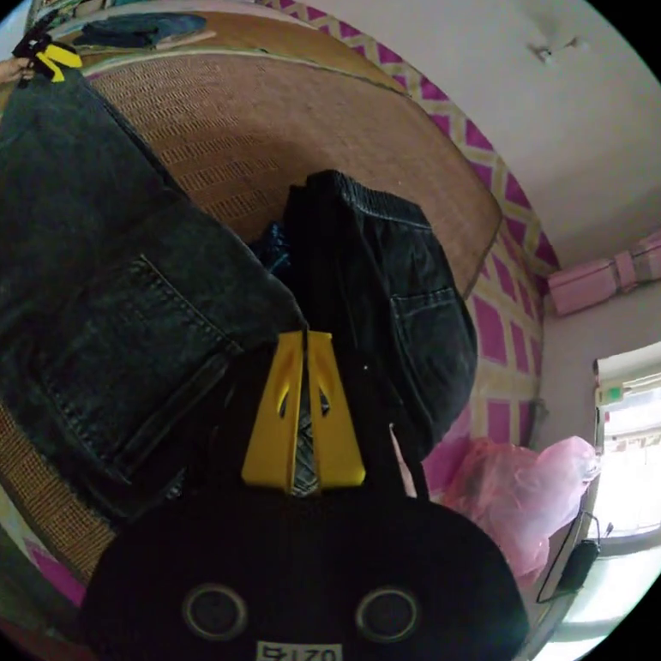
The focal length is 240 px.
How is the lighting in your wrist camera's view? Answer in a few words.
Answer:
Dim, with a bright window
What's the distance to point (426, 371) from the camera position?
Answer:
around 23.4 cm
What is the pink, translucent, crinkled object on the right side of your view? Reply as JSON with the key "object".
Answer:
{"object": "plastic bag"}
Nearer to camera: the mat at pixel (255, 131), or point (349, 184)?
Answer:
point (349, 184)
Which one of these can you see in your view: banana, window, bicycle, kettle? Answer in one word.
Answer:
Window
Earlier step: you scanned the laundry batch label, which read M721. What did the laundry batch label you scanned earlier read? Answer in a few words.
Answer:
It read M721
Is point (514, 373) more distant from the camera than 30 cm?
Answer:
yep
